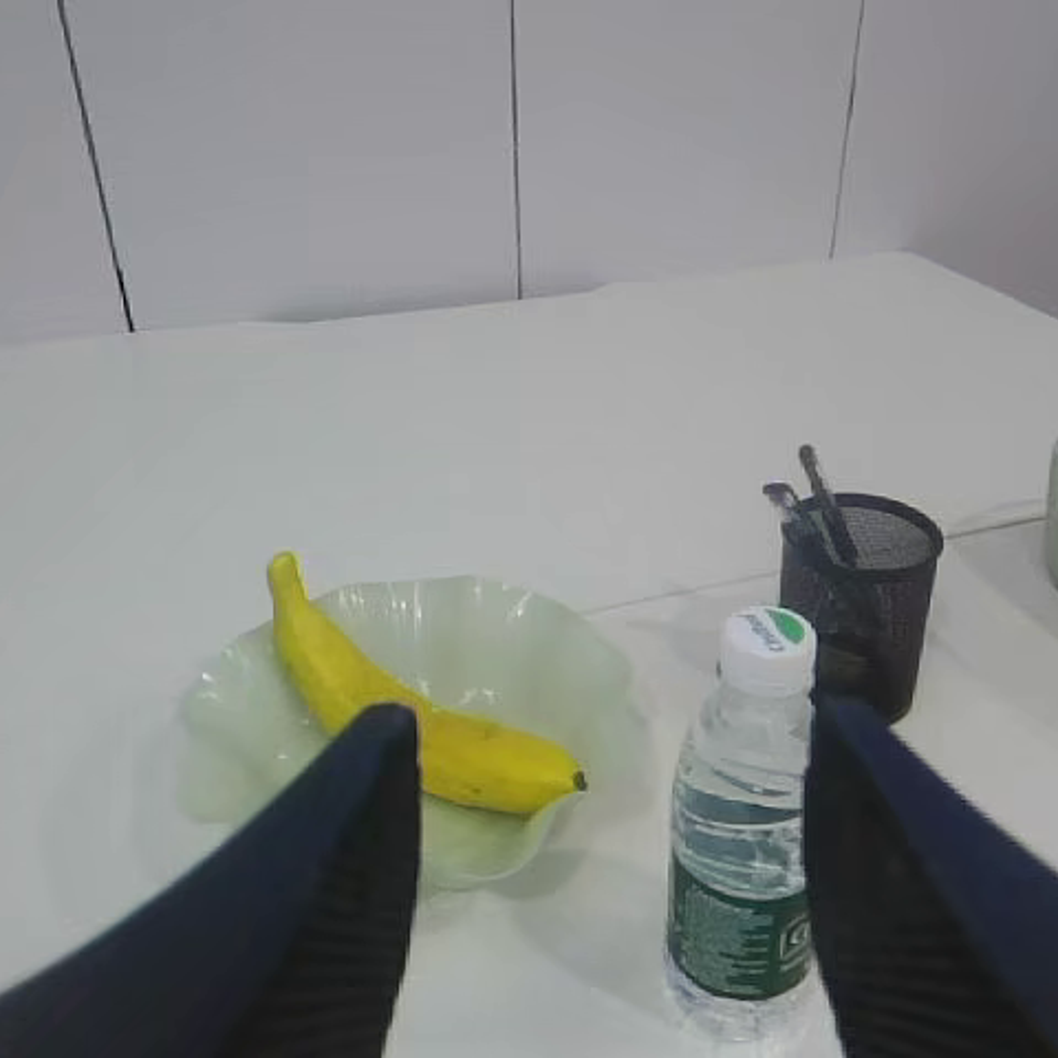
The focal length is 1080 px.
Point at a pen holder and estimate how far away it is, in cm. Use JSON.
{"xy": [867, 607], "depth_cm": 54.9}
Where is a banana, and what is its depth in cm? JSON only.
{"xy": [481, 761], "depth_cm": 50.2}
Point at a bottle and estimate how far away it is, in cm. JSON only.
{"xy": [739, 924], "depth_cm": 39.0}
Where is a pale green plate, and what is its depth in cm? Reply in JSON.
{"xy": [490, 649], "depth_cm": 59.7}
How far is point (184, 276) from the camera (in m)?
1.069
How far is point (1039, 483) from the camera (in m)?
0.839
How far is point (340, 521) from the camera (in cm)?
77.5
